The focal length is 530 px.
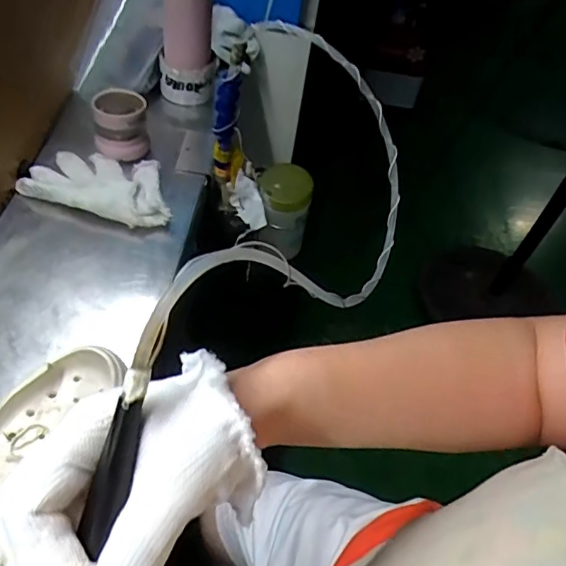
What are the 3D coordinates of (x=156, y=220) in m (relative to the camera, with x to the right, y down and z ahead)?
(-0.149, -0.074, 0.630)

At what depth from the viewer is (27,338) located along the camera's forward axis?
20.66 inches

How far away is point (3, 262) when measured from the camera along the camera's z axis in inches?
22.55

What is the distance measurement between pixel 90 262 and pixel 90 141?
0.694ft

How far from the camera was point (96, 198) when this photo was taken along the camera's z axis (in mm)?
632

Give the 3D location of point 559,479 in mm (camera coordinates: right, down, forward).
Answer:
(111, 79, 213)

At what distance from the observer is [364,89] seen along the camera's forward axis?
506 millimetres

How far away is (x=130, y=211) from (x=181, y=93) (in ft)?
0.864

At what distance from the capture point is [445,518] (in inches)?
10.48

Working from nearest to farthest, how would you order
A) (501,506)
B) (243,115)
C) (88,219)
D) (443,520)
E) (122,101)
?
(501,506) → (443,520) → (88,219) → (122,101) → (243,115)

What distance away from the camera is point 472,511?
0.808 feet

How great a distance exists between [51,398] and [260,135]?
0.856m

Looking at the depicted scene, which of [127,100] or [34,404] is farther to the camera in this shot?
[127,100]

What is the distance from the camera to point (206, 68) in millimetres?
765

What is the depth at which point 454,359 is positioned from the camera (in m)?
0.308

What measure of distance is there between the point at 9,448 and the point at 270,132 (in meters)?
0.889

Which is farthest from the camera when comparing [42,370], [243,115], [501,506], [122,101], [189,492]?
[243,115]

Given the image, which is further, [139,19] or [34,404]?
[139,19]

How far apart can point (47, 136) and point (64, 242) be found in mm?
187

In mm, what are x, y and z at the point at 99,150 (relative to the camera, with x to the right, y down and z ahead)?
(-242, -175, 701)

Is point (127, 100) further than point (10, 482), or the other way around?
point (127, 100)

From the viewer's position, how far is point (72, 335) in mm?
534

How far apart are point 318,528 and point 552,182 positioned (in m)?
2.429
